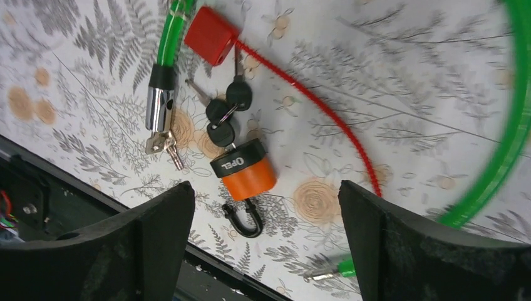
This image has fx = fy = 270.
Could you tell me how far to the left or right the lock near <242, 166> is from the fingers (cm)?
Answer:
Just about 2.0 cm left.
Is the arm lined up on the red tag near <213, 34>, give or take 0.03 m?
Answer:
no
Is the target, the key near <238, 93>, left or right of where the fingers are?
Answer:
Left, no doubt.
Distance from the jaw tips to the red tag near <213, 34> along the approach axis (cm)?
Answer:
Looks like 11.5 cm.
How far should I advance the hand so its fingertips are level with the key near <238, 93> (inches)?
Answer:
About 3.9 in along the axis.
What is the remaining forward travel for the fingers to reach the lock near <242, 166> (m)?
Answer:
About 0.050 m along the axis.
